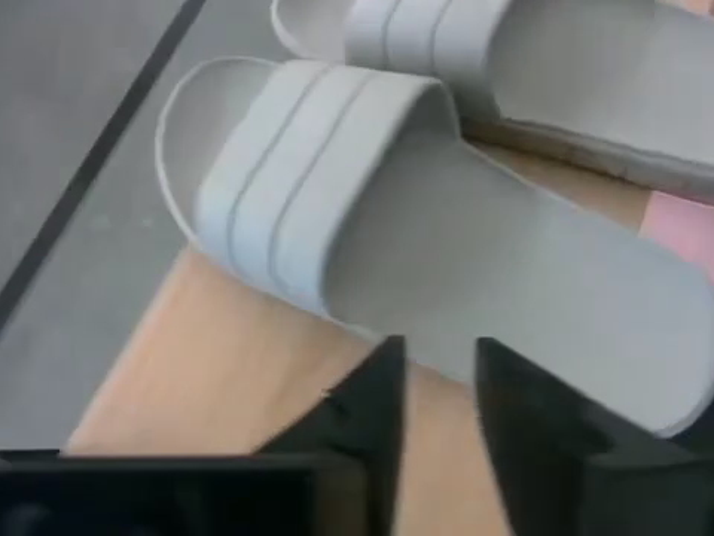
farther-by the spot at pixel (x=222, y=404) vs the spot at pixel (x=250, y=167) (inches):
2
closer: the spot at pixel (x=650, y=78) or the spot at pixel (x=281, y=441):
spot at pixel (x=281, y=441)
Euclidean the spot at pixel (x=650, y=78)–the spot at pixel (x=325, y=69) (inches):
6
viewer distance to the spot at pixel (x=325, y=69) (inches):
8
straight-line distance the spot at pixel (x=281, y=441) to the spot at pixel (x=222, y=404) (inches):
7
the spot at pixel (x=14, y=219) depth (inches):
54
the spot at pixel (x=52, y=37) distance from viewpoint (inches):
64
